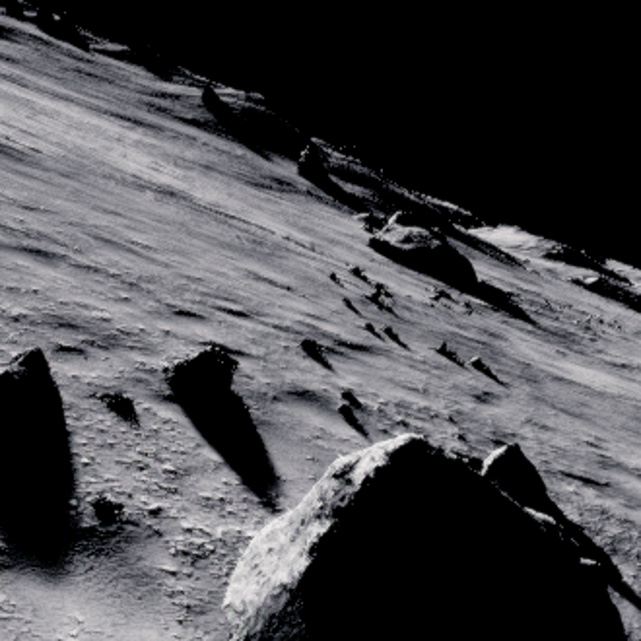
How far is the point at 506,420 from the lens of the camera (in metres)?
10.1

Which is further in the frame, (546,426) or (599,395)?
(599,395)

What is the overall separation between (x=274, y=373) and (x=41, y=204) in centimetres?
622

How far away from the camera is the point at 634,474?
10.1m

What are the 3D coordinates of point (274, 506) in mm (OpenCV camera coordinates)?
(-349, 1375, 4459)

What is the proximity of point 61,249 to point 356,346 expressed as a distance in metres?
4.92

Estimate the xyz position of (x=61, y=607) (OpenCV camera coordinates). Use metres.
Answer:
(-1.21, 1.33, 2.62)

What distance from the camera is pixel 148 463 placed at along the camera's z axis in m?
4.23

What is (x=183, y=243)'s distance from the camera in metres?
12.9

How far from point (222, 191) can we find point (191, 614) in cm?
2832

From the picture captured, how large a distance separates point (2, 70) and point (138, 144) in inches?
956

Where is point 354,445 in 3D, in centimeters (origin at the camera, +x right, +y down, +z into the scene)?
(32, 129, 632)

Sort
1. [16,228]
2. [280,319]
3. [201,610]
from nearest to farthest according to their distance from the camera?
1. [201,610]
2. [16,228]
3. [280,319]

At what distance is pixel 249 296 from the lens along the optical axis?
10.9 meters

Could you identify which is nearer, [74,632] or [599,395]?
[74,632]

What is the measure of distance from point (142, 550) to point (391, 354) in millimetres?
8210

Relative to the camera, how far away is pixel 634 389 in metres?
21.0

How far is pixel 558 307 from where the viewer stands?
43070 mm

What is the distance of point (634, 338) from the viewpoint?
1664 inches

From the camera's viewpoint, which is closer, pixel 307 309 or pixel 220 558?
pixel 220 558

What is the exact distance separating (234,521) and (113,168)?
61.1 feet

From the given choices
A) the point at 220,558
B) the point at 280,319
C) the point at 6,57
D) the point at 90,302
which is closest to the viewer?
the point at 220,558

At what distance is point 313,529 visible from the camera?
9.74ft
